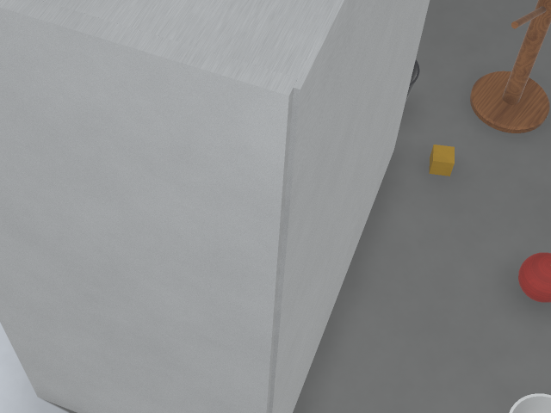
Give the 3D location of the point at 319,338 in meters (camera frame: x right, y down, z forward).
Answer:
(0.053, 0.157, 1.015)

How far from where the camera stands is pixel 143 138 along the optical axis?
19.35 inches

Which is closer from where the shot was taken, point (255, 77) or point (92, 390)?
point (255, 77)

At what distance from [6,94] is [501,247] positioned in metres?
0.775

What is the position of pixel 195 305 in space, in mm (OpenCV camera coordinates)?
(-60, 75, 640)

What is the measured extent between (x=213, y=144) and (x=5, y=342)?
64.9 cm

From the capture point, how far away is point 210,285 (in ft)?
1.983

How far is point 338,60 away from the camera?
503mm

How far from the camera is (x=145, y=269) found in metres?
0.623

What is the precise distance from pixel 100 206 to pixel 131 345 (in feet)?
0.707

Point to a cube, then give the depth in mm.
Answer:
(442, 160), 1163 mm

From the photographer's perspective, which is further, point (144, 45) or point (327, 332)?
point (327, 332)

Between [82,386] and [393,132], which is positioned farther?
[393,132]

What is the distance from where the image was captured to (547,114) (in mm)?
1241

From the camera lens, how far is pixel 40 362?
0.879 m

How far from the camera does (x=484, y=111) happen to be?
1.238m

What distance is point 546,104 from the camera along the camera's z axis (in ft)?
4.100

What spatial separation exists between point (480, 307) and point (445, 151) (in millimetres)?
228
